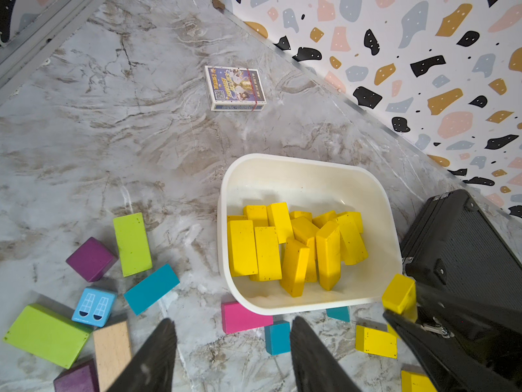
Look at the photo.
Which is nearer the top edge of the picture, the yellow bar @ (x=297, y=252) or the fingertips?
the yellow bar @ (x=297, y=252)
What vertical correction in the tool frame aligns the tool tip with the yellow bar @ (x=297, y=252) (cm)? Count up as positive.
-7.4
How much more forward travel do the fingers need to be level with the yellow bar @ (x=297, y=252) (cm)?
14.1
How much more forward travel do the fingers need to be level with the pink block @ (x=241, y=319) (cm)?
10.7
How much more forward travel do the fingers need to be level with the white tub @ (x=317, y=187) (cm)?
24.5
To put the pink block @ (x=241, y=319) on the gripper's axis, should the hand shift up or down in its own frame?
down
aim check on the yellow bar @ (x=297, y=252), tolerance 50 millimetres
no
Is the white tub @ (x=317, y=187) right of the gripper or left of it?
right
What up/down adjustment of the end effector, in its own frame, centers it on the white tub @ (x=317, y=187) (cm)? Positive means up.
-4.0
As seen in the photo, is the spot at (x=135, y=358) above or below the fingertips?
below
